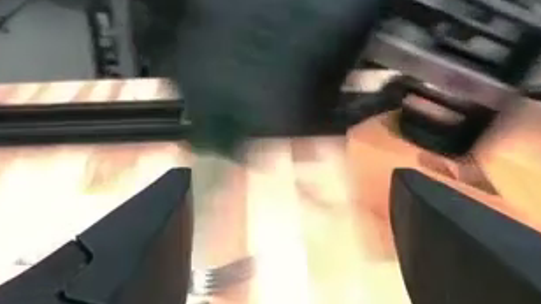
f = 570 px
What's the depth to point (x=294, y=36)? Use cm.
13.9 cm

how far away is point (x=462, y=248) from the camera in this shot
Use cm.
8.0 cm

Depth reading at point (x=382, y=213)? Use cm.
51.7 cm

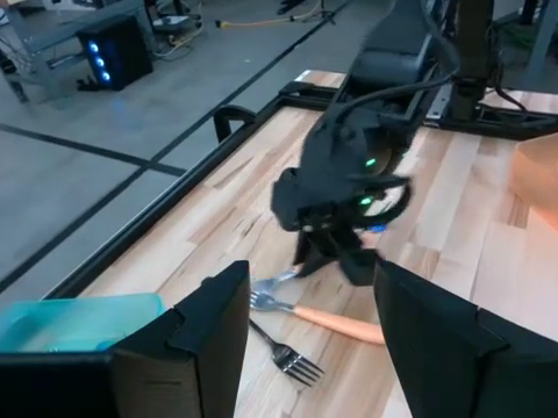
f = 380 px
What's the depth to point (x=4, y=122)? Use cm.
316.7 cm

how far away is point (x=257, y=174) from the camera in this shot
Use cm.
65.6 cm

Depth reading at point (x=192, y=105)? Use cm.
286.8 cm

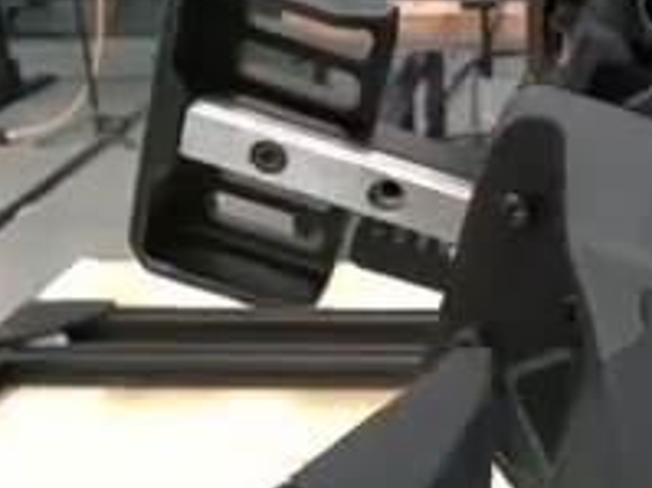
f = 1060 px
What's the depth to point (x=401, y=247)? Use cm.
18.8 cm

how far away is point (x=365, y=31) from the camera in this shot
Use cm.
18.2 cm

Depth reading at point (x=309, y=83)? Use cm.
18.6 cm

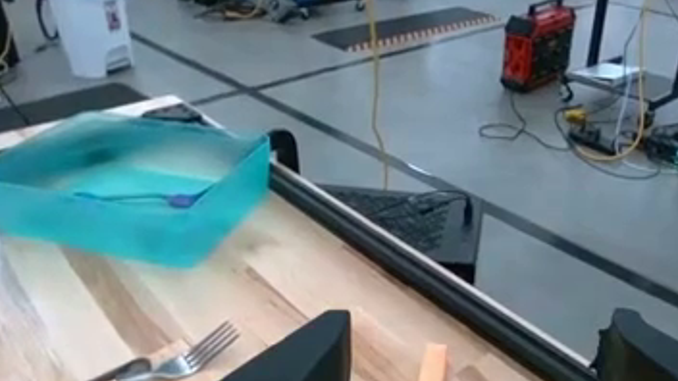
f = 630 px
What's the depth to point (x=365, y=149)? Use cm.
292.5 cm

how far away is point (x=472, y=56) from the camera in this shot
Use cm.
407.8 cm

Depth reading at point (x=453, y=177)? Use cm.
264.4 cm

